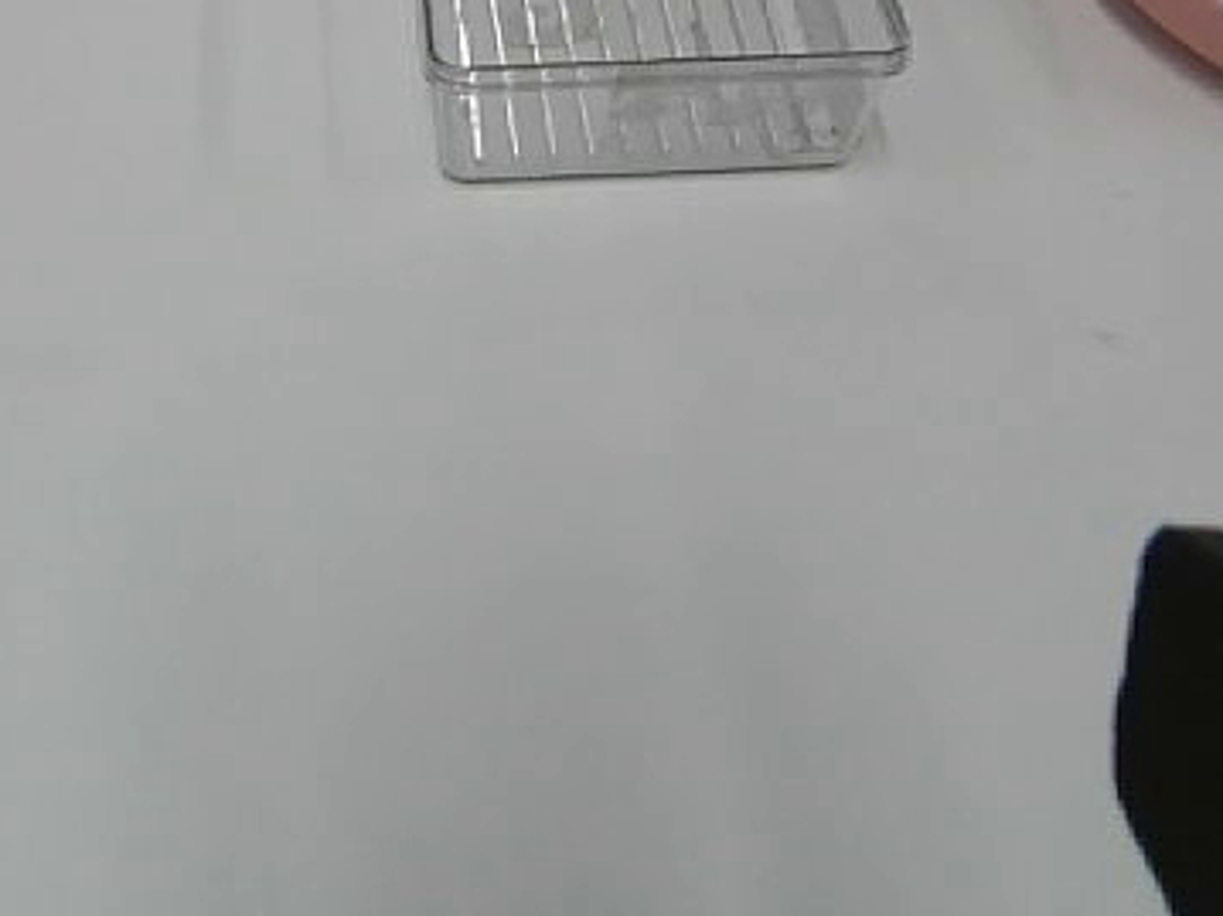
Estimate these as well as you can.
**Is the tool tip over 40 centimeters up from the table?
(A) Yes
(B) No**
(B)

